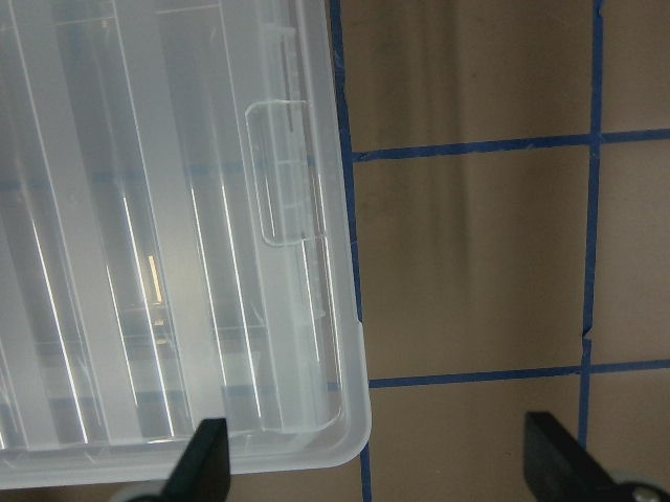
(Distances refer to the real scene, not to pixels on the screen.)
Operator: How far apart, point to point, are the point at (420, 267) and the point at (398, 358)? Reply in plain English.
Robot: The distance is about 4.0in.
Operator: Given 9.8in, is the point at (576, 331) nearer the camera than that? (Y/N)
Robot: N
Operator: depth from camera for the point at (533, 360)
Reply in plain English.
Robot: Roughly 20.1in.
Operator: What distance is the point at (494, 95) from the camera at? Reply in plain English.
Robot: I'd say 17.9in.
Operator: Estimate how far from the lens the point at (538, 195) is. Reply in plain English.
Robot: 18.6in or so.
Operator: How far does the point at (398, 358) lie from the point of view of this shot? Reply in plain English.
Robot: It's about 20.2in away.
